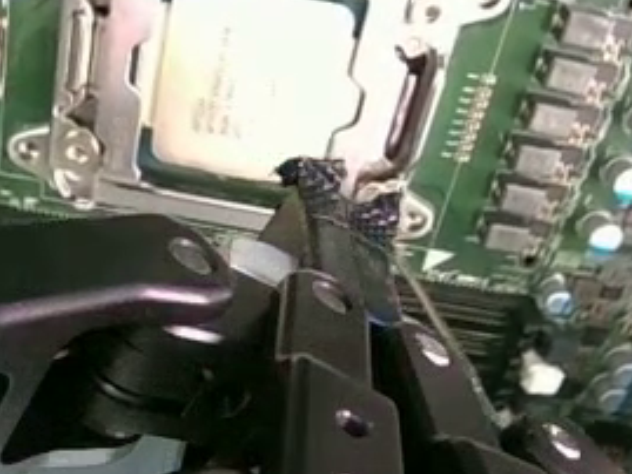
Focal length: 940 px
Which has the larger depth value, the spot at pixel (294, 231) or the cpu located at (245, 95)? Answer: cpu located at (245, 95)
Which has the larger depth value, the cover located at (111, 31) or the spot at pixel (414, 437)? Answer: cover located at (111, 31)
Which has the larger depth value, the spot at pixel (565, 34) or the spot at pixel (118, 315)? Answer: spot at pixel (565, 34)
